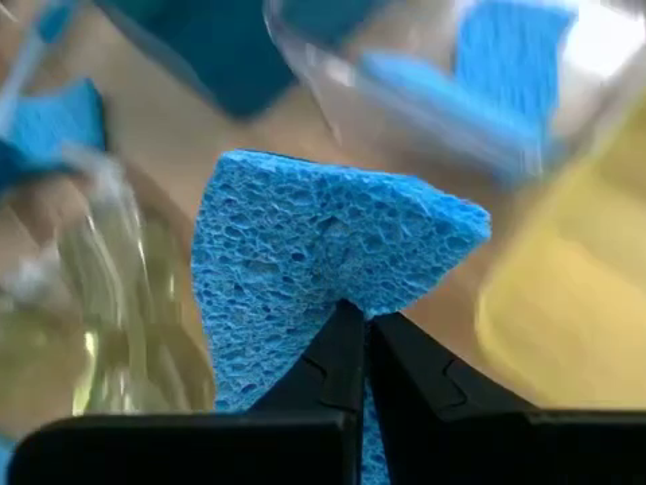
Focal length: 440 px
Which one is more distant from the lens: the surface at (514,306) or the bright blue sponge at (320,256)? surface at (514,306)
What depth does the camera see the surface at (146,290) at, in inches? 8.9
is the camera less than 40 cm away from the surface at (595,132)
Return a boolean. true
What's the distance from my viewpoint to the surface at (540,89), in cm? 25.5
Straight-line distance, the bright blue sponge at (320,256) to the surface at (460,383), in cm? 4.8
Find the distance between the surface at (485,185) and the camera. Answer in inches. 10.0
